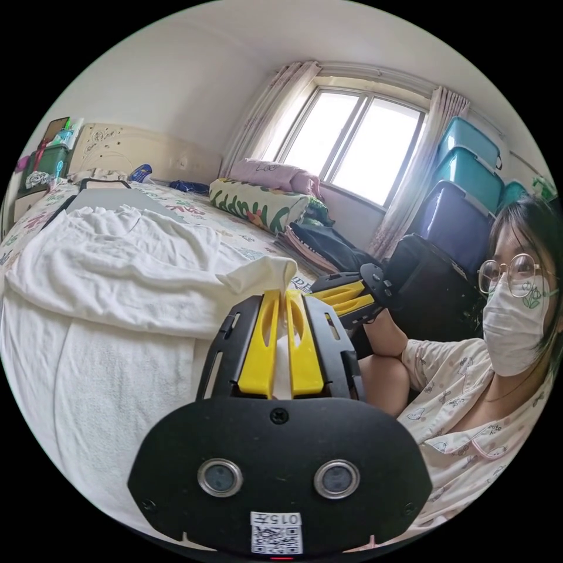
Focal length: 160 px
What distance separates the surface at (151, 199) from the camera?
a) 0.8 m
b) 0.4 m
a
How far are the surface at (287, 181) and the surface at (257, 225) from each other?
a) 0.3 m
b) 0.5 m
b
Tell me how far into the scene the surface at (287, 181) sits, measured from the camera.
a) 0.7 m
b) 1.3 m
b
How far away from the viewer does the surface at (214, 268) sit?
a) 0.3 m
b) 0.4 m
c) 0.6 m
b
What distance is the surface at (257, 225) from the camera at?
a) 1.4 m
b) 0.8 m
a
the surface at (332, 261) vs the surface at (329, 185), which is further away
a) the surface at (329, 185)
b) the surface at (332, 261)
a
